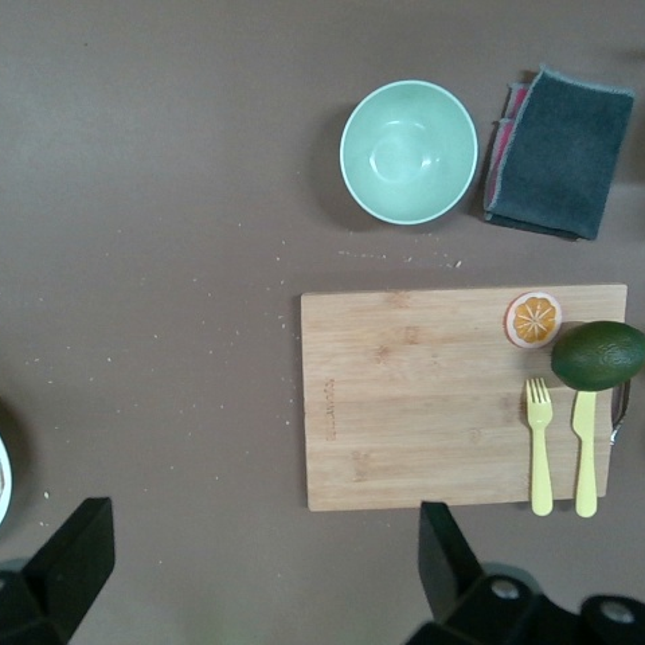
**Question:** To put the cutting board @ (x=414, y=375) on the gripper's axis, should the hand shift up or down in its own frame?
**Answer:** Down

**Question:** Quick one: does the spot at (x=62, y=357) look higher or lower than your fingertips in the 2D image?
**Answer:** Higher

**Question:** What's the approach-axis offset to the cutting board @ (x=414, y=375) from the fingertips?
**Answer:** 0.364 m

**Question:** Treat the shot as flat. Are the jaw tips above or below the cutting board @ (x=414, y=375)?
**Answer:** Below

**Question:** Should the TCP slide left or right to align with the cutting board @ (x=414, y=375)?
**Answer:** Right

